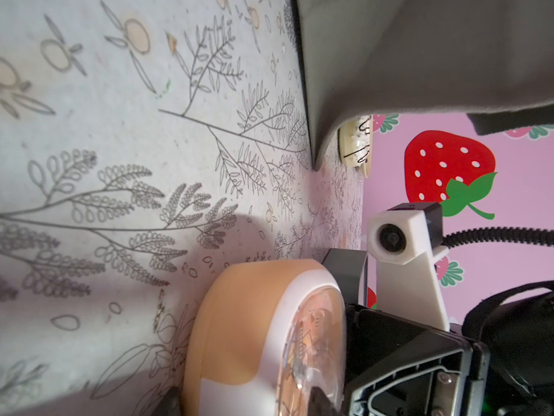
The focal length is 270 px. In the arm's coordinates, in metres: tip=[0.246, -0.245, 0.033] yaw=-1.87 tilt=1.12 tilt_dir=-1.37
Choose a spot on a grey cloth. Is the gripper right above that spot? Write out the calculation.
Grey cloth: at (400, 51)
Where the gripper would land: (192, 379)
Offset right in the image: about 0.133 m
Offset up in the image: about 0.171 m
Image right, in the arm's axes = (cos(yaw), sin(yaw)) = (cos(-1.87), sin(-1.87)) = (-0.295, -0.956)
Image up, in the arm's axes = (-sin(yaw), cos(yaw)) = (0.956, -0.295)
Move = offset right * image right + offset up * image up = 0.133 * (-0.295, -0.956) + 0.171 * (0.956, -0.295) = (0.124, -0.178) m
Target = tip + move = (0.246, -0.245) + (0.124, -0.178) = (0.370, -0.423) m
Distance to move = sqrt(0.124^2 + (-0.178)^2) = 0.217 m
Lined up (within 0.02 m)? 0.217 >= 0.02, so no
